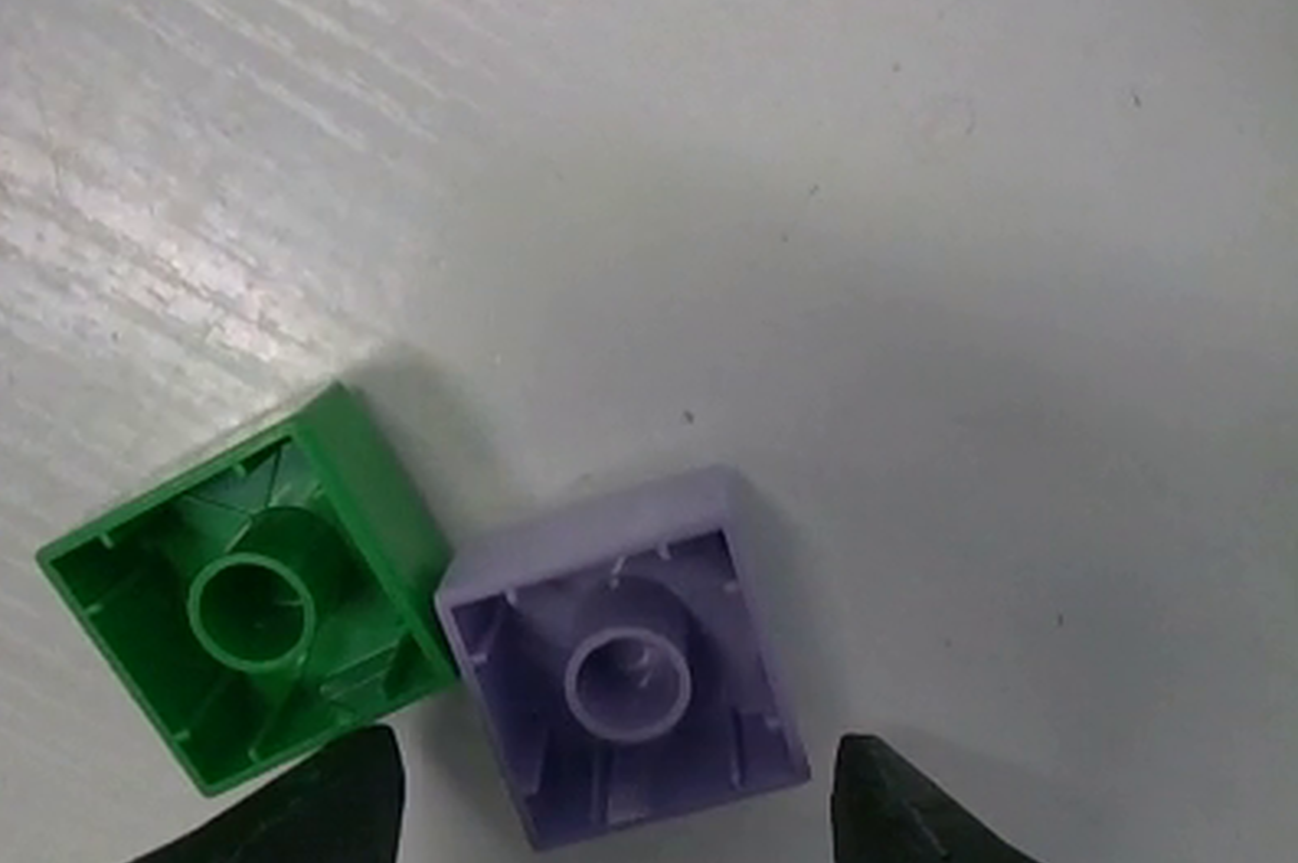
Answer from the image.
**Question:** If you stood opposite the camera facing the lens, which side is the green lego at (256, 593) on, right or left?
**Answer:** Right.

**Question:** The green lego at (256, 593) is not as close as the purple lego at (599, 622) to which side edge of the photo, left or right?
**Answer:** Right.

